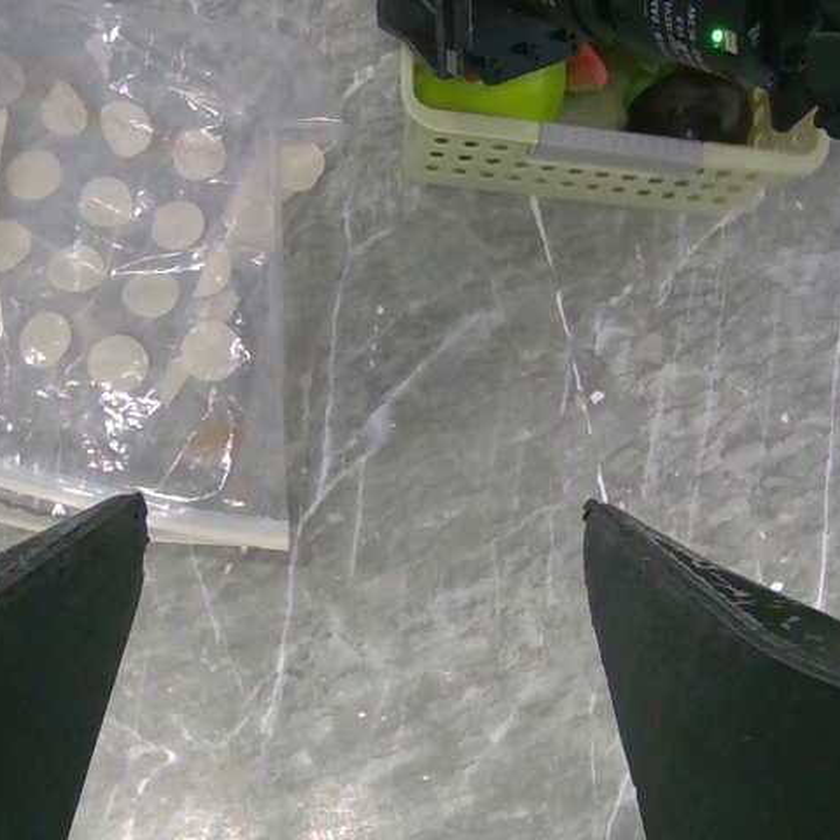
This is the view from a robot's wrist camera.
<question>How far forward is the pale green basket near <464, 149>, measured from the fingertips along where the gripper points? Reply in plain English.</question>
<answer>Along the tool axis, the pale green basket near <464, 149> sits beyond the tool tip by 25.8 centimeters.</answer>
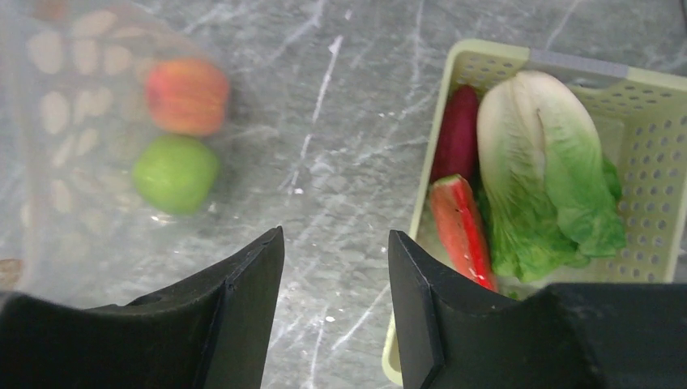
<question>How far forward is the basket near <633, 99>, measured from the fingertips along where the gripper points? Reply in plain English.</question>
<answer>Along the tool axis, the basket near <633, 99> sits beyond the tool tip by 18.3 centimeters.</answer>
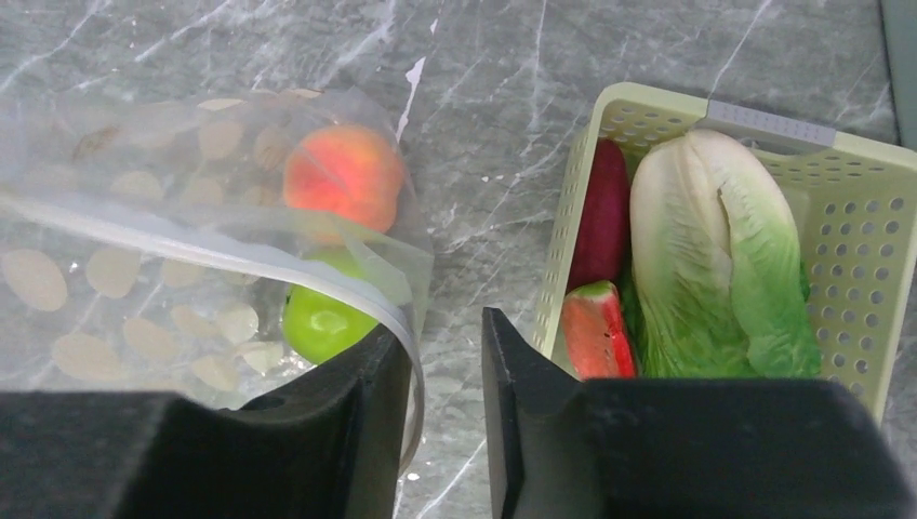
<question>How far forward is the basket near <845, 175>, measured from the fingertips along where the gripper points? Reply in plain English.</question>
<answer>Along the tool axis, the basket near <845, 175> sits beyond the tool tip by 15.8 centimeters.</answer>
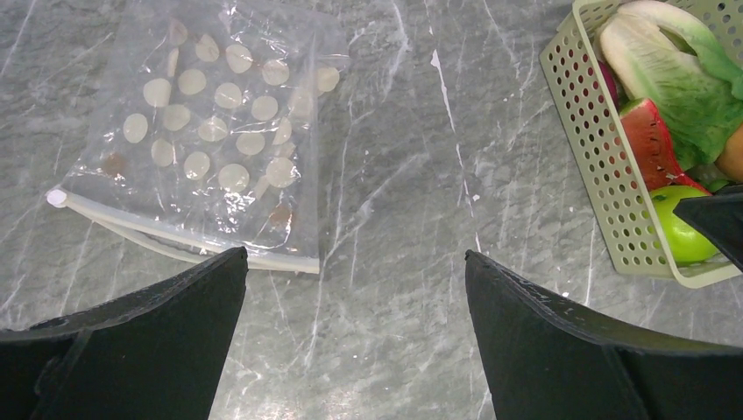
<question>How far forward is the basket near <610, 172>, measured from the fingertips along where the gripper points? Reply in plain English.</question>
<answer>Along the tool axis, the basket near <610, 172> sits beyond the tool tip by 19.4 centimeters.</answer>
